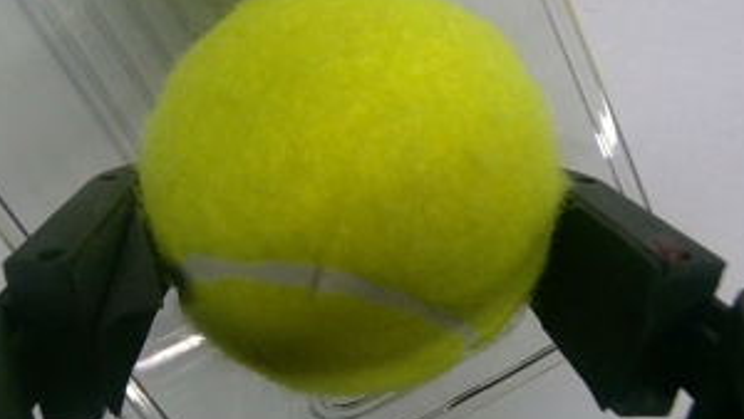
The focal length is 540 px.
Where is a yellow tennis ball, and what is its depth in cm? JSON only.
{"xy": [353, 184], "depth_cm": 5.8}
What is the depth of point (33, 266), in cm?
6.9
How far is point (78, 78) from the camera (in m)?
0.152
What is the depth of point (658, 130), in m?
0.171
